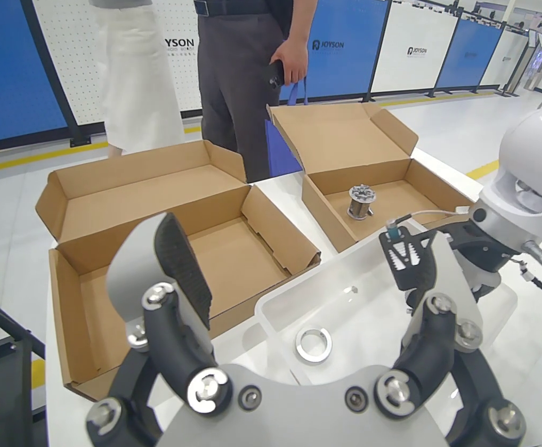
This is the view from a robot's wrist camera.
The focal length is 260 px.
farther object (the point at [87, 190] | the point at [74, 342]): the point at [87, 190]
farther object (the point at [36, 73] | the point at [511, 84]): the point at [511, 84]
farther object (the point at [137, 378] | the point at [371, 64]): the point at [371, 64]
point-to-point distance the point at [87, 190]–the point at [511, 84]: 5.58m
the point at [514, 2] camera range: 3.12m
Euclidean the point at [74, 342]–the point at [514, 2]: 5.95m
